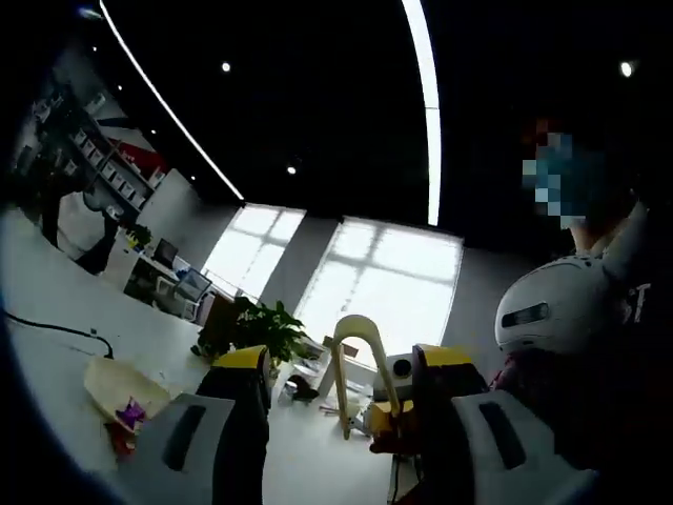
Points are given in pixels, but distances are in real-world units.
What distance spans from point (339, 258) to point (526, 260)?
2493mm

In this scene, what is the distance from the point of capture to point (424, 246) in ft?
8.666

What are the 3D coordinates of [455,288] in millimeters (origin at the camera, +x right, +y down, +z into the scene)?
(1277, 438, 2244)

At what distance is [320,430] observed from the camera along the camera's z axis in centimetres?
54.1

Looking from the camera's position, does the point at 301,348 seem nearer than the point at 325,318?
Yes

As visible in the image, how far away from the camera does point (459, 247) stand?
2.493 m

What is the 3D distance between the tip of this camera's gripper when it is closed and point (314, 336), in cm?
253.0

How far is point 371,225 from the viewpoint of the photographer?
3.013m

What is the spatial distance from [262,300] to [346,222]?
1608 millimetres

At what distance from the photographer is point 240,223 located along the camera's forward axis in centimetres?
387.5

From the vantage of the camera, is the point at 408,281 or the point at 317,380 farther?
the point at 408,281

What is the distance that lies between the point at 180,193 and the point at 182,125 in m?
2.150

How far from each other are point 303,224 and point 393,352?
2193mm

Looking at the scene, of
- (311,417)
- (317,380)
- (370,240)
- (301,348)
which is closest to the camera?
(311,417)

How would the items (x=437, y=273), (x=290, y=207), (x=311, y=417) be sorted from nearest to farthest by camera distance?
(x=311, y=417)
(x=437, y=273)
(x=290, y=207)

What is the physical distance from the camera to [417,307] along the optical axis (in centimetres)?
230.9

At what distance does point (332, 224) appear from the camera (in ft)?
10.267

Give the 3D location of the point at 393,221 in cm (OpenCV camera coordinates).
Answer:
(66.9, -37.5, 284.0)

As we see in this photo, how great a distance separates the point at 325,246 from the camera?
2968mm

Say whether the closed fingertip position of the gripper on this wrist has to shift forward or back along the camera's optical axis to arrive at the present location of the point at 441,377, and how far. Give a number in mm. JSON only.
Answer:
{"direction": "back", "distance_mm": 53}

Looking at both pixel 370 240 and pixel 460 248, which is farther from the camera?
pixel 370 240

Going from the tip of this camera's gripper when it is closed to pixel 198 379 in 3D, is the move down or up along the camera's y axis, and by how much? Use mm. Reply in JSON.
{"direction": "down", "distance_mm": 345}

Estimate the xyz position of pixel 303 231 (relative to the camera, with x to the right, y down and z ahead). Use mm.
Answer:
(-581, -265, 3214)

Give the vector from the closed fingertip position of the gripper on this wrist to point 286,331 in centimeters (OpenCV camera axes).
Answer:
(-23.7, 29.7, 75.0)

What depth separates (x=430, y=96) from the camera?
1141mm

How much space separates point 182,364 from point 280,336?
1.403ft

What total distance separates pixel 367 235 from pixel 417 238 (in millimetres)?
672
